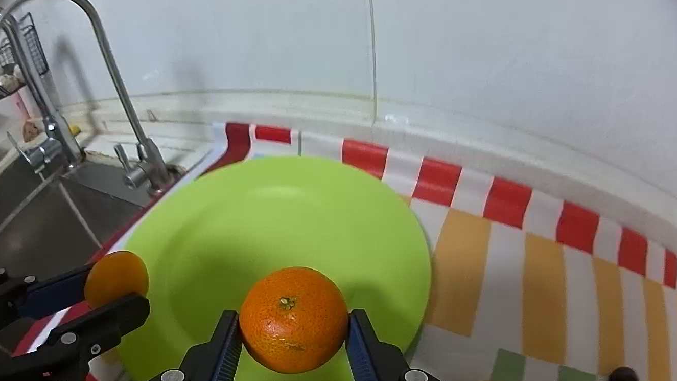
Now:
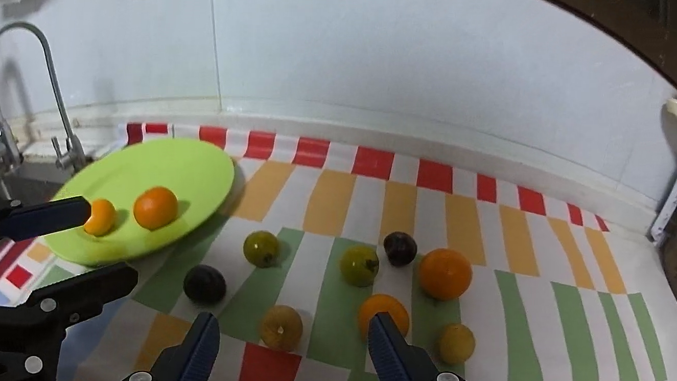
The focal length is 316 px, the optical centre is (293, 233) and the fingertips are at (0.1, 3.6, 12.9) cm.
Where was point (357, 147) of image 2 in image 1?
[563, 202]
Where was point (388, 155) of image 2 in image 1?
[594, 219]
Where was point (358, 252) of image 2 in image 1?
out of view
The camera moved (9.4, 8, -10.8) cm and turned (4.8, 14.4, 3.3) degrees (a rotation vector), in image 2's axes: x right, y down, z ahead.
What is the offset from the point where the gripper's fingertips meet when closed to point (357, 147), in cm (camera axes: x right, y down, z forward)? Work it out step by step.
Same point in image 1: (563, 202)
Lens distortion: too large to triangulate
Depth by eye ~ 34.9 cm
Right of the camera ~ 7.4 cm
Down from the camera ~ -9.9 cm
Offset = (right, down, depth) - fingertips = (7.4, -9.9, 34.9) - (0.1, 3.6, 12.9) = (7.3, -13.5, 22.0) cm
Is that point where the fingertips would close? no
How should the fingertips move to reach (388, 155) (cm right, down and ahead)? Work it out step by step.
Same point in image 1: (594, 219)
Lens distortion: too large to triangulate
Depth by eye ~ 34.2 cm
Right of the camera ~ 10.9 cm
Down from the camera ~ -8.9 cm
Offset = (right, down, depth) - fingertips = (10.9, -8.9, 34.2) - (0.1, 3.6, 12.9) = (10.8, -12.5, 21.3) cm
Is that point where the fingertips would close? no
